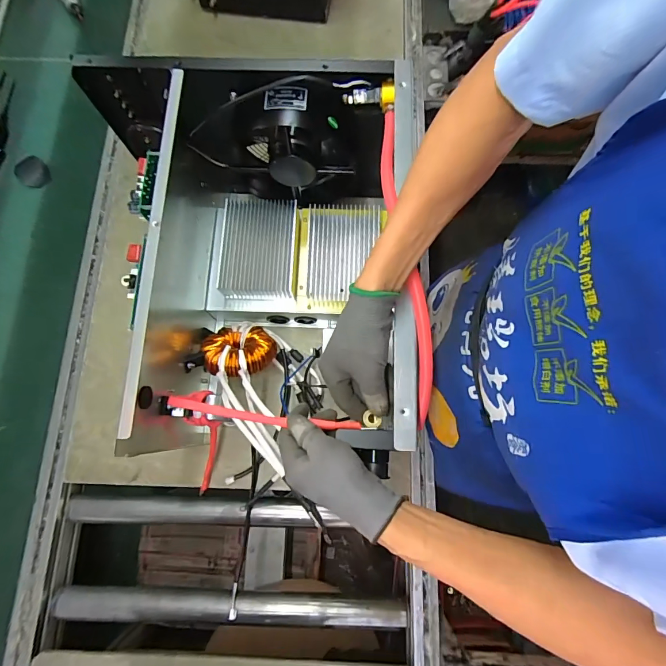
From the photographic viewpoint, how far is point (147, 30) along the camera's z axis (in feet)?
2.852

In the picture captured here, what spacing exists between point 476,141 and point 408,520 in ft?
1.158

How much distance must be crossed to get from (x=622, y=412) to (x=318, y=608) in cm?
62.3

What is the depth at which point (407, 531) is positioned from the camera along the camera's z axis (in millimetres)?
351

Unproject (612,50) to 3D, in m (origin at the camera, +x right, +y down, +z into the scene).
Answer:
(0.178, -0.180, 0.245)

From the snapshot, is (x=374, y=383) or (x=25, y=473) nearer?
(x=374, y=383)

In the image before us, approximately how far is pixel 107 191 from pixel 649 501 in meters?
0.953

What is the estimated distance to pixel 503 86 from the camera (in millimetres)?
311

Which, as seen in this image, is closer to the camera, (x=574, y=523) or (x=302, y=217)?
(x=574, y=523)

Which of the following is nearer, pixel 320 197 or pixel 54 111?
pixel 320 197

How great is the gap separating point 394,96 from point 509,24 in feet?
2.036

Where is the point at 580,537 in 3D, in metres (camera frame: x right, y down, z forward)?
(0.164, 0.136, 0.256)

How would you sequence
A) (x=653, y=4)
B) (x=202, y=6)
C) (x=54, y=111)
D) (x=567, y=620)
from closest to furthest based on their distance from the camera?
(x=653, y=4) < (x=567, y=620) < (x=202, y=6) < (x=54, y=111)

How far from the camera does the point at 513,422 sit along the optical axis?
31.4 centimetres

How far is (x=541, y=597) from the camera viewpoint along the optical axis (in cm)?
30.7

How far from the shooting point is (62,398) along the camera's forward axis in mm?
712

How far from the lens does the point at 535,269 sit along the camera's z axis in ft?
0.958

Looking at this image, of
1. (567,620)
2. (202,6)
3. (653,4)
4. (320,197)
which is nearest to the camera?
(653,4)

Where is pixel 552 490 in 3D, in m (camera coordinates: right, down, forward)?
(0.159, 0.114, 0.279)

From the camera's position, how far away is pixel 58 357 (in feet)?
2.436

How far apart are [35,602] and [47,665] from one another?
3.77 inches

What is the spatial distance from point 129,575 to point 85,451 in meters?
0.968

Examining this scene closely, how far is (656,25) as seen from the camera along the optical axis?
8.65 inches
